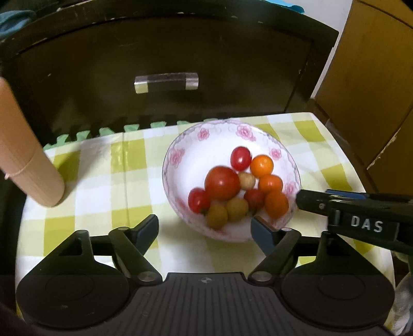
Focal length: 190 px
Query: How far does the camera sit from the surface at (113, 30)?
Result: Along the camera's viewing axis, the surface at (113, 30) is 174 millimetres out.
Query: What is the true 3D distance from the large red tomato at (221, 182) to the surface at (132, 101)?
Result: The large red tomato at (221, 182) and the surface at (132, 101) are 191 millimetres apart.
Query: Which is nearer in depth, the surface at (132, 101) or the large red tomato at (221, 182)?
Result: Depth-wise, of the surface at (132, 101) and the large red tomato at (221, 182), the nearer is the large red tomato at (221, 182).
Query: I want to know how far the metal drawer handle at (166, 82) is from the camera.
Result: From the lens, the metal drawer handle at (166, 82) is about 246 millimetres away.
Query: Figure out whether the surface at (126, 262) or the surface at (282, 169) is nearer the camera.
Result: Of the surface at (282, 169) and the surface at (126, 262), the one in front from the camera's view is the surface at (126, 262).
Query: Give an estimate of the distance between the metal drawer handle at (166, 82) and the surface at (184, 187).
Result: The Euclidean distance from the metal drawer handle at (166, 82) to the surface at (184, 187) measures 149 millimetres.
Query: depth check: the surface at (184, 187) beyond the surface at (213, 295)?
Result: yes
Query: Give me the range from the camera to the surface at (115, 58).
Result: The scene depth at the surface at (115, 58) is 210 millimetres.
